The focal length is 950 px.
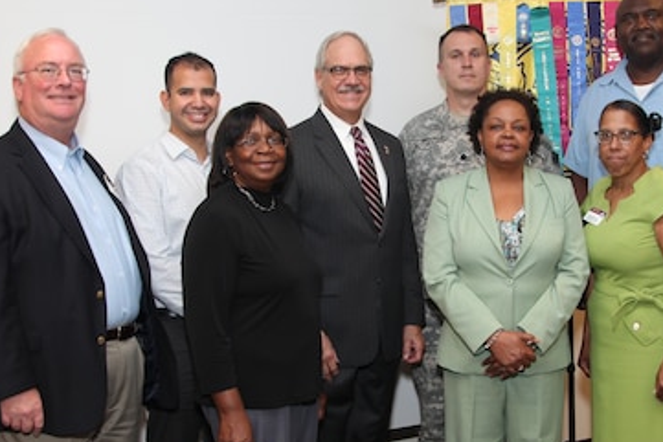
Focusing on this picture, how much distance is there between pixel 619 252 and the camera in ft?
9.44

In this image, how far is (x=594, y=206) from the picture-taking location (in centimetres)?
303

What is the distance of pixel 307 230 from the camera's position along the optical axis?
3100mm

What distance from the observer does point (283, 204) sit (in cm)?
271

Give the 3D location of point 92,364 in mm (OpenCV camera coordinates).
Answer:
(-617, 375, 2529)

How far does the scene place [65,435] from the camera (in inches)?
98.5

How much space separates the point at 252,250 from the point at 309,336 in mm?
295

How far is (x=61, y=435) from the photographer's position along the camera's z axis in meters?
2.50

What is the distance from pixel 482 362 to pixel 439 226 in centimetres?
44

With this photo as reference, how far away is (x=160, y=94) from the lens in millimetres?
3388

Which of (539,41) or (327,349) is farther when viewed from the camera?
(539,41)

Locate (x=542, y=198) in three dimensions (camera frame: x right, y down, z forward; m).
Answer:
(0.66, -0.07, 2.93)

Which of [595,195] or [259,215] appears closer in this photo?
[259,215]

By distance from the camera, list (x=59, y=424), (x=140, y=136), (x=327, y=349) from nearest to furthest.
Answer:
(x=59, y=424), (x=327, y=349), (x=140, y=136)

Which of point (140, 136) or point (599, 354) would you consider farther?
point (140, 136)

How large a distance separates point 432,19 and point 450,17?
0.57 ft

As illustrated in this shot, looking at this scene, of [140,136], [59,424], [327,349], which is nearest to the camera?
[59,424]

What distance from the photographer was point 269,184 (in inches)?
103

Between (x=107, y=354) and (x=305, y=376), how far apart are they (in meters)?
0.54

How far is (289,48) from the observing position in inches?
154

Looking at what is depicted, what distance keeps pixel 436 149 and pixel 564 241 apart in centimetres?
71

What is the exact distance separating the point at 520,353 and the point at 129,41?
1.92m

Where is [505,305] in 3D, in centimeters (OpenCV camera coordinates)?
(54, 26, 288)
